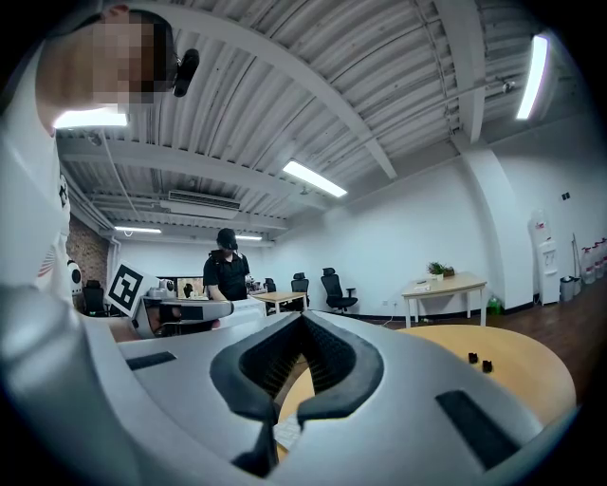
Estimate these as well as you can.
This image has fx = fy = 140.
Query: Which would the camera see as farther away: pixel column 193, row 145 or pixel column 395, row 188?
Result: Pixel column 395, row 188 is further away.
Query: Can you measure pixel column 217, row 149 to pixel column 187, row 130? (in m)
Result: Just about 0.51 meters.
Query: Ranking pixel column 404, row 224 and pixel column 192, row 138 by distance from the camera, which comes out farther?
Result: Pixel column 404, row 224 is the farther one.
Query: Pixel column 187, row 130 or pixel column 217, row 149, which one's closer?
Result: Pixel column 187, row 130, by the look of it.
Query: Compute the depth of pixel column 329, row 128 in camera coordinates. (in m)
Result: The depth is 1.66 meters.
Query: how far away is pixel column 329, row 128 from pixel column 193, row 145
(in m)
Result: I get 1.91 meters.
